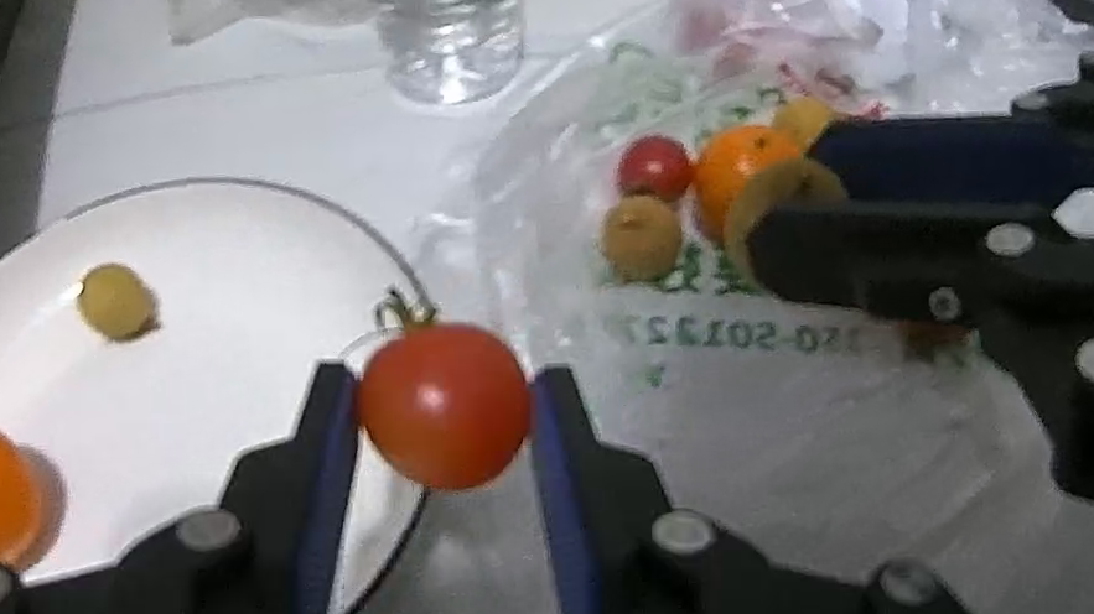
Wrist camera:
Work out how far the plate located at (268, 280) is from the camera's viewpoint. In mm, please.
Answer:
239
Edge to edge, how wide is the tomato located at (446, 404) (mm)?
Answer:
25
